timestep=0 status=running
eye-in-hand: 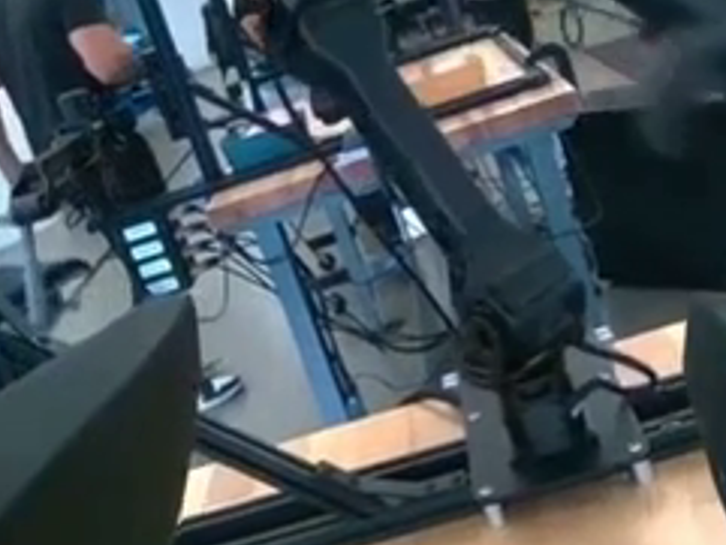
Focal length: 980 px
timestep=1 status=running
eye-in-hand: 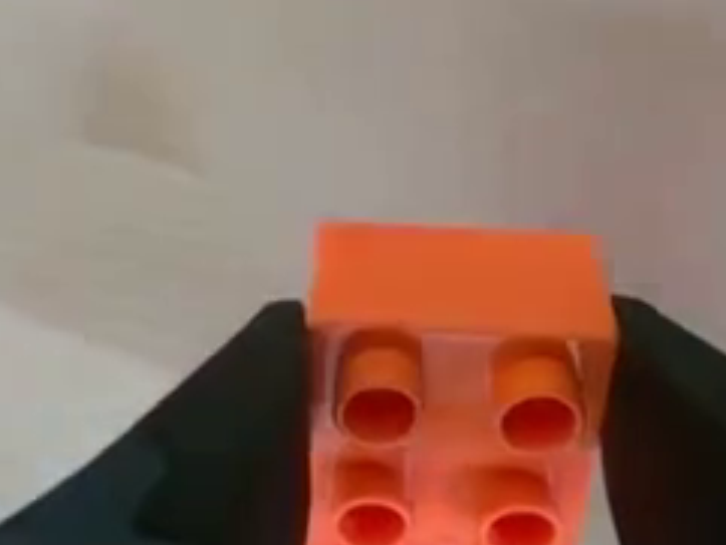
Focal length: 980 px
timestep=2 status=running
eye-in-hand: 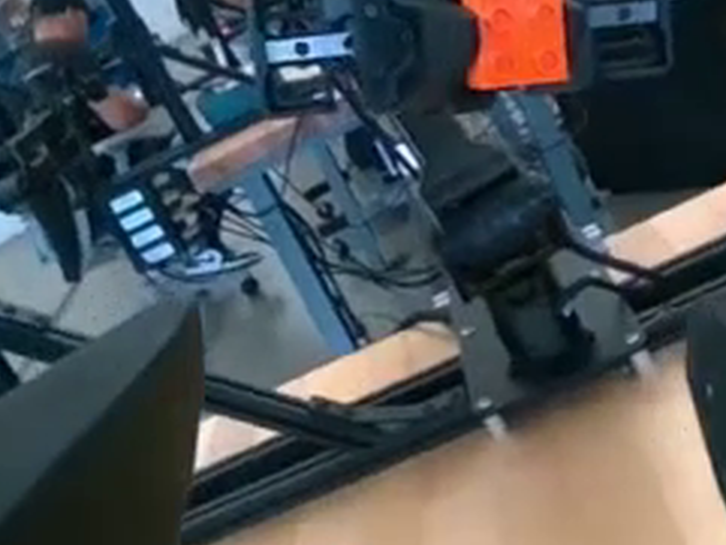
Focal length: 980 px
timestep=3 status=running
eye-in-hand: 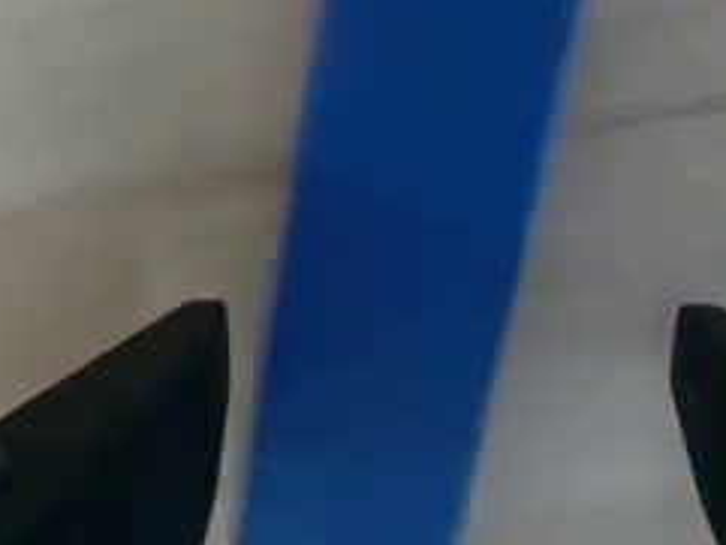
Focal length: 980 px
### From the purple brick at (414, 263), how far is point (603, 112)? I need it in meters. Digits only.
0.03

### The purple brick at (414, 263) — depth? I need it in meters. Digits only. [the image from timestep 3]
0.10

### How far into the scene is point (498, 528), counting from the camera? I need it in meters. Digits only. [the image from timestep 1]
0.10

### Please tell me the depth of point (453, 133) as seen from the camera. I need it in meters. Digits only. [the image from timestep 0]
1.87

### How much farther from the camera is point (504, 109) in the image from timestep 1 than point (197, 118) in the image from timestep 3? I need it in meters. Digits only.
0.03

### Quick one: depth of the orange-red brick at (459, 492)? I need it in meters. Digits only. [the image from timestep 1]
0.10

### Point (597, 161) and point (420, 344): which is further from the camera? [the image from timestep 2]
point (597, 161)

